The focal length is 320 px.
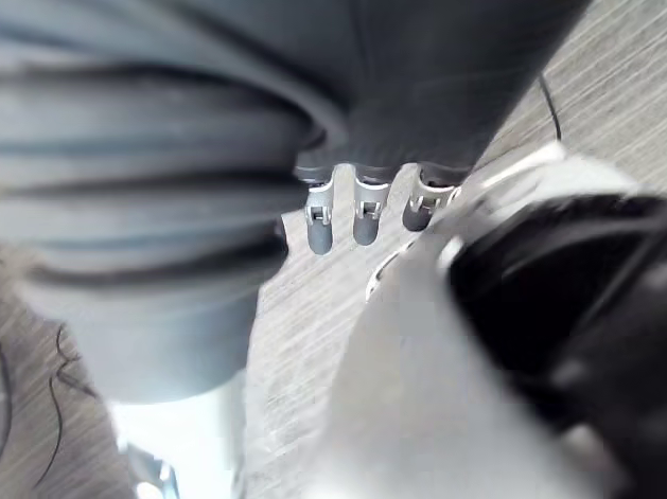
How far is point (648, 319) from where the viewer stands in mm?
106

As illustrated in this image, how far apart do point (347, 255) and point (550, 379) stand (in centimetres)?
47.2

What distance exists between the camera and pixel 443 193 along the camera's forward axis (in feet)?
0.518

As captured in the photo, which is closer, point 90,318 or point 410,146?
point 90,318

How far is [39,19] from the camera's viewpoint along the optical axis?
0.037 m

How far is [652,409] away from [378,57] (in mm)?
116

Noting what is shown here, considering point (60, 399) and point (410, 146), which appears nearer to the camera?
point (410, 146)

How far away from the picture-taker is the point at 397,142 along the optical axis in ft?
0.319

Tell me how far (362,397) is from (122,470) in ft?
3.377

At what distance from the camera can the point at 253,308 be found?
0.267 ft

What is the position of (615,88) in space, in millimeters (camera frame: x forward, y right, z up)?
(502, 426, 244)

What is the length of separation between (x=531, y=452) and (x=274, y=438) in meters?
0.720

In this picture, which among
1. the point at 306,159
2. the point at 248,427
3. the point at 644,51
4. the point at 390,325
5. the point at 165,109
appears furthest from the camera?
the point at 248,427

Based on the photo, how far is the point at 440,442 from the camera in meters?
0.086

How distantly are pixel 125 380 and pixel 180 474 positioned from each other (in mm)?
47

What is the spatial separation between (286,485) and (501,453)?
78.8 cm

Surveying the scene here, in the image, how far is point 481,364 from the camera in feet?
0.320

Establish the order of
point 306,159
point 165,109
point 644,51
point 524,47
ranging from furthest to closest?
point 644,51, point 306,159, point 524,47, point 165,109

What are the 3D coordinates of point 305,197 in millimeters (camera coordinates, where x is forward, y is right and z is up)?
(73, -6, 12)

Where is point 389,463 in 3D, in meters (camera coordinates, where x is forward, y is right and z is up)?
(0.094, 0.017, -0.064)

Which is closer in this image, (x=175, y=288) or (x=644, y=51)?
(x=175, y=288)

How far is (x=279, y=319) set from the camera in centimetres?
62.5

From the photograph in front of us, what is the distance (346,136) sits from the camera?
88 mm
